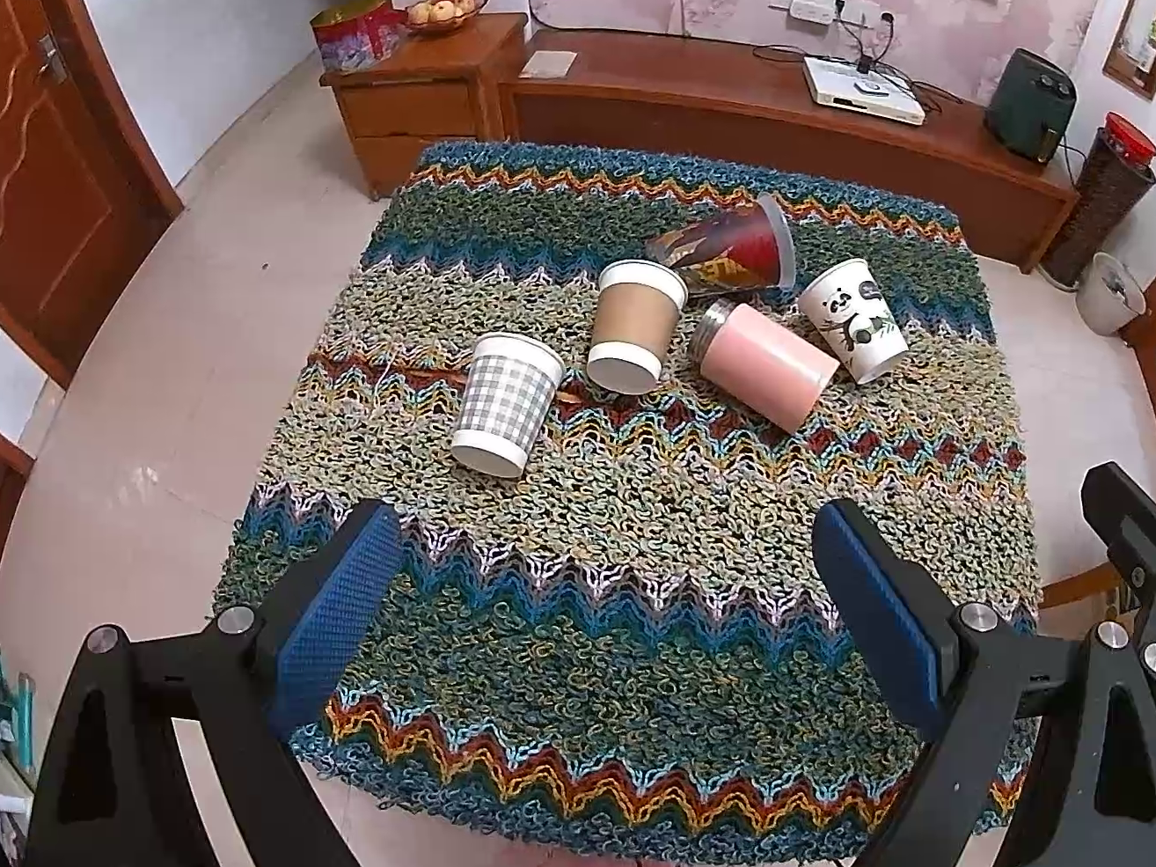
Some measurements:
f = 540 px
> Reading the picture like a line of English text, which of the grey checked cup at (x=508, y=403) or the red patterned cup at (x=727, y=253) would you reach first?
A. the grey checked cup
B. the red patterned cup
A
> Listing them left to right as the camera sees them, which should I name first, the pink tumbler or the grey checked cup at (x=508, y=403)?
A. the grey checked cup
B. the pink tumbler
A
> Which way in the image would the brown paper cup at (x=632, y=324) need to slide to cover the panda cup at (x=852, y=319), left or right?
A. right
B. left
A
> The pink tumbler never gets reached by a sideways scan starting at the image centre if the scan goes which way, left or right?
A. left
B. right
A
